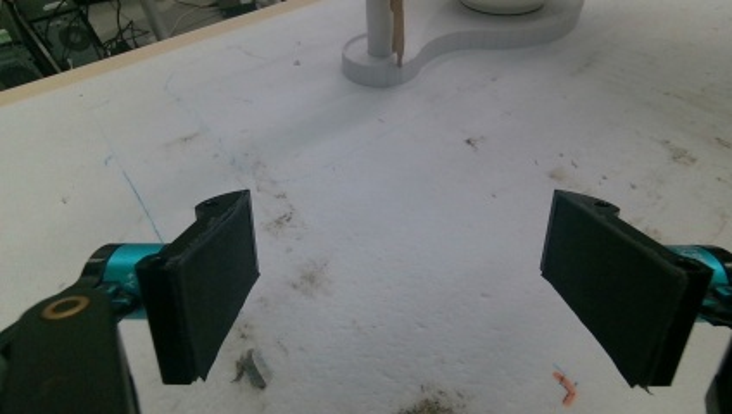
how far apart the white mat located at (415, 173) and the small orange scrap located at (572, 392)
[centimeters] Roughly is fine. About 12cm.
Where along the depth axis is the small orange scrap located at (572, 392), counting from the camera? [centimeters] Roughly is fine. 13cm or so.
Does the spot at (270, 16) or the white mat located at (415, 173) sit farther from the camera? Probably the spot at (270, 16).
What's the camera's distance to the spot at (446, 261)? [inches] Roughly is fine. 7in or so.
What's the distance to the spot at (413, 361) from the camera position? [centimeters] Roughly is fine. The spot at (413, 361) sits about 14cm away.
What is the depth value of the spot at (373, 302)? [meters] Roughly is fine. 0.16m, roughly.
